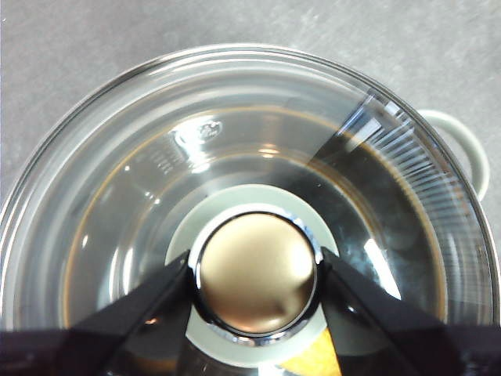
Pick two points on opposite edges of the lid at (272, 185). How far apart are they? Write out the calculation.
Actual span ≈ 18.5 cm
Edge pixels: (15, 188), (468, 183)
Span in pixels = √((468 - 15)² + (188 - 183)²) = 453 px
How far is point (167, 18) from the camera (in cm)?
37.7
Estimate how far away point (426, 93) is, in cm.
35.8
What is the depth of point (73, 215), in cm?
15.0
